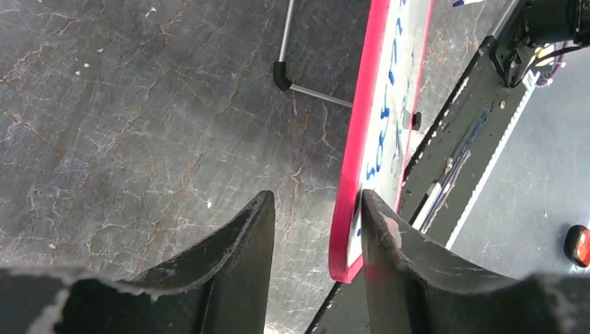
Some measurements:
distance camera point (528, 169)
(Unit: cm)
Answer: 56.3 cm.
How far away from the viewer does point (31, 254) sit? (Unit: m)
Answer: 0.260 m.
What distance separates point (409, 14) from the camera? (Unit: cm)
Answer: 18.7 cm.
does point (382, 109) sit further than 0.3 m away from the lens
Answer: No.
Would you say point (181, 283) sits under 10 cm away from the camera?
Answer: Yes.
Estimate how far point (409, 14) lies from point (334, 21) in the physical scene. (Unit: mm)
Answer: 181 mm.
